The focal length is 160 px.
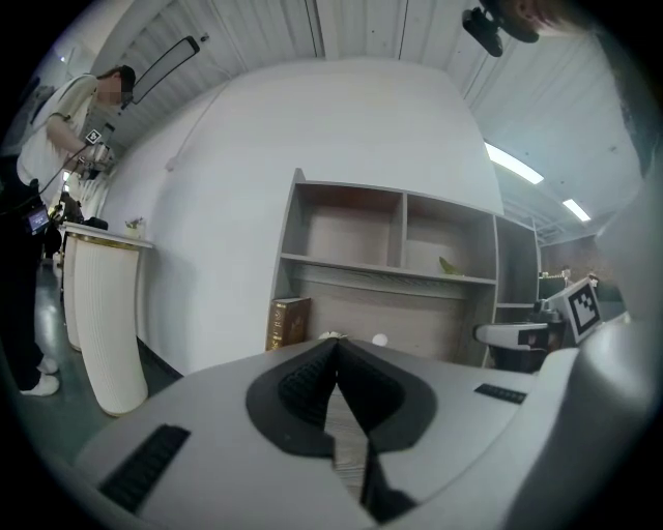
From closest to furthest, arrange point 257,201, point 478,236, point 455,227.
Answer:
1. point 478,236
2. point 455,227
3. point 257,201

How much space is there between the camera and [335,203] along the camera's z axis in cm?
49.5

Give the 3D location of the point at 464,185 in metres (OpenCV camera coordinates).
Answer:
(0.538, -0.324, 0.490)

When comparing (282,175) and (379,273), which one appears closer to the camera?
(379,273)

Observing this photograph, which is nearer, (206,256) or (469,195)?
(469,195)

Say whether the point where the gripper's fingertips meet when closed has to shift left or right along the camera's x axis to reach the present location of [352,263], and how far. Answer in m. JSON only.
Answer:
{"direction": "right", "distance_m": 0.037}

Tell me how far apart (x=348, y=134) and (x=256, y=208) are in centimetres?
50.9

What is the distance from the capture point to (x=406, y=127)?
0.543 m

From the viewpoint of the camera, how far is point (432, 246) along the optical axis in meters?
0.481

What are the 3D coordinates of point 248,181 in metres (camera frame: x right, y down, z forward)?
(-0.369, -0.360, 0.582)

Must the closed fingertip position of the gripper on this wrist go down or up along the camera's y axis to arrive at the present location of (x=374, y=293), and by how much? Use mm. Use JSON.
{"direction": "down", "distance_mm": 38}

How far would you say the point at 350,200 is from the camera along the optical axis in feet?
1.505

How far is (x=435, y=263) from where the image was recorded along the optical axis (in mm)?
475

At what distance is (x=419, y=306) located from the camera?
0.462 m

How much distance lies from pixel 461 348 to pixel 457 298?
0.179 metres

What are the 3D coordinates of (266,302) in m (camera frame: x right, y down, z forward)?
(-0.235, 0.135, 0.521)

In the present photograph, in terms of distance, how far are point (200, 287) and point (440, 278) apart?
88.1 cm

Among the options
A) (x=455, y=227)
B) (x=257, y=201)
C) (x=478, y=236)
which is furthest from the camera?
(x=257, y=201)

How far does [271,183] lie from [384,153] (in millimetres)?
472

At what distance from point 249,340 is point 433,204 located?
772 mm

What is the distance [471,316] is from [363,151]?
72.7 centimetres

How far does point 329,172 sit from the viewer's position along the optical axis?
0.549 meters

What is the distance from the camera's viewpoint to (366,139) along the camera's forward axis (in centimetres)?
55.3

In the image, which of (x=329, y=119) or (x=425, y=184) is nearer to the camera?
(x=425, y=184)

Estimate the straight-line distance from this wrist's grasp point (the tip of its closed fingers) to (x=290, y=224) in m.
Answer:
0.371

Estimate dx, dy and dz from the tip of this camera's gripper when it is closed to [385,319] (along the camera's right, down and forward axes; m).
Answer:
(0.159, 0.122, 0.360)

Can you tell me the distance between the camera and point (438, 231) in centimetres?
48.3
